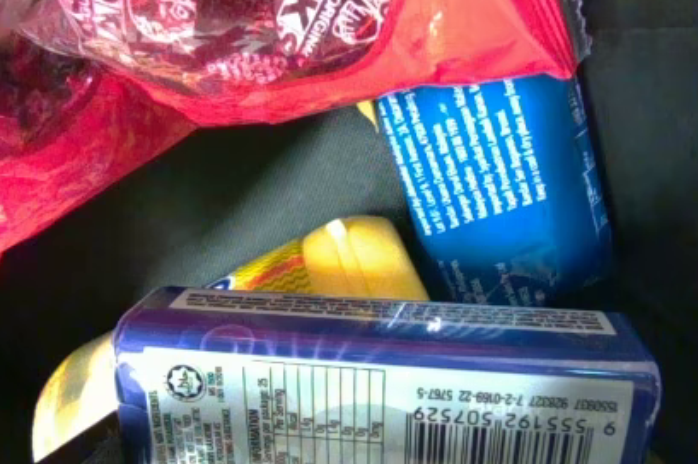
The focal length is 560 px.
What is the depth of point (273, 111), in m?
0.08
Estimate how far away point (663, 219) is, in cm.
11.4
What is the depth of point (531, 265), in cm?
12.3
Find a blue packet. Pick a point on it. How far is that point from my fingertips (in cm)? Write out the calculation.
Where the fingertips would meet: at (358, 452), depth ≈ 9.5 cm
Blue packet: at (488, 140), depth ≈ 11.1 cm
Forward = object depth - fingertip depth = 11.1 - 9.5 = 1.6 cm
Right of the fingertips ≈ 2.6 cm
Down from the fingertips ≈ -5.7 cm
Distance = sqrt(forward^2 + right^2 + down^2) = sqrt(1.6^2 + 2.6^2 + (-5.7)^2) = 6.5 cm
